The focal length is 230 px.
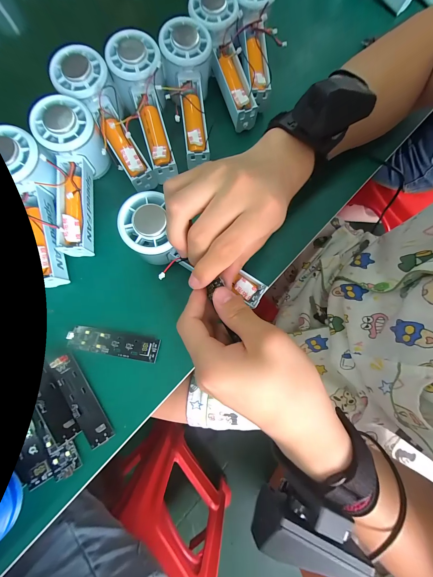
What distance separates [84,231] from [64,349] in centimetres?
12.1

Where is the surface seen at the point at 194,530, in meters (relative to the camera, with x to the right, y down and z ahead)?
(-0.081, 0.875, 0.818)

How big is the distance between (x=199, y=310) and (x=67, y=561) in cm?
46.9

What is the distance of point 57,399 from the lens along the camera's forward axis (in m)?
0.217

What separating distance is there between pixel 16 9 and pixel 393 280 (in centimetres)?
74.6

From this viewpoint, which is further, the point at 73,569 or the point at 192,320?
the point at 73,569

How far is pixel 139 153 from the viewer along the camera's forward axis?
0.243 m

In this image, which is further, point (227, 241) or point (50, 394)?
point (50, 394)

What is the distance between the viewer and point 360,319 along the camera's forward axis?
0.311m

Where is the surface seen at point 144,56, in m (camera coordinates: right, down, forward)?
(-0.076, -0.246, 0.239)

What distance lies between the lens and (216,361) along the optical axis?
147 mm

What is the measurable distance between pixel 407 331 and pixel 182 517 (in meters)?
1.035

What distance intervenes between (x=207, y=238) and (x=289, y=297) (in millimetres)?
300

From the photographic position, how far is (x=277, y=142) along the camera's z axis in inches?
8.19

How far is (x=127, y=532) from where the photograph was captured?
411mm

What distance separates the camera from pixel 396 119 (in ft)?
0.862

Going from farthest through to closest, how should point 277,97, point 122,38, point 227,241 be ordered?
point 277,97
point 122,38
point 227,241

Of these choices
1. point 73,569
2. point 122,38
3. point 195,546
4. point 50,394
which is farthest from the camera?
point 195,546

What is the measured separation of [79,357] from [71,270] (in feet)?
0.309

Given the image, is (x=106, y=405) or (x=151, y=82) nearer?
(x=106, y=405)

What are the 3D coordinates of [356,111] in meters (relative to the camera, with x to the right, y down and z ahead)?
(0.113, -0.142, 0.182)

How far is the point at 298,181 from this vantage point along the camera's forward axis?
8.43 inches

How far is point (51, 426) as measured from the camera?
0.671 feet
